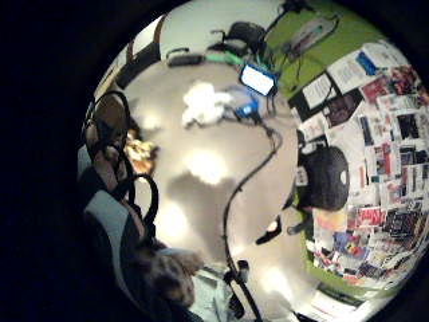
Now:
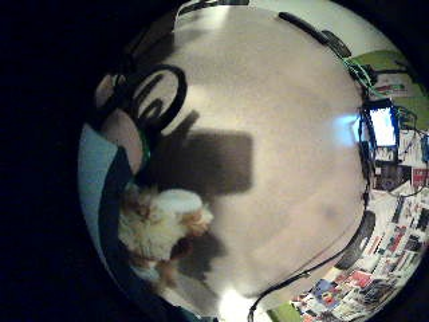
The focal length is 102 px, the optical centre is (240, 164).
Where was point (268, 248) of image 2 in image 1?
[167, 152]
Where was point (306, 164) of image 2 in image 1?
[170, 126]
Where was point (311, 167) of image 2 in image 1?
[172, 125]
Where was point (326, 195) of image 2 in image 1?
[185, 131]
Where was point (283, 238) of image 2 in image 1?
[171, 148]
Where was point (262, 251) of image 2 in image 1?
[165, 153]
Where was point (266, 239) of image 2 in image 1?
[165, 149]
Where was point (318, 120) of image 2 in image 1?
[174, 111]
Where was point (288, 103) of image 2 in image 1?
[162, 115]
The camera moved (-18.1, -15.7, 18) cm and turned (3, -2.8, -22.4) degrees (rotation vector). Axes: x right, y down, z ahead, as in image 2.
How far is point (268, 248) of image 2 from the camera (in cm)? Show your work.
In image 1: (167, 152)
Lens distortion: too large to triangulate
Depth by eye ≈ 6.5 cm
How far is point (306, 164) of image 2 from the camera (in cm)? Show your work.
In image 1: (170, 126)
Lens distortion: too large to triangulate
Depth by eye ≈ 7.0 cm
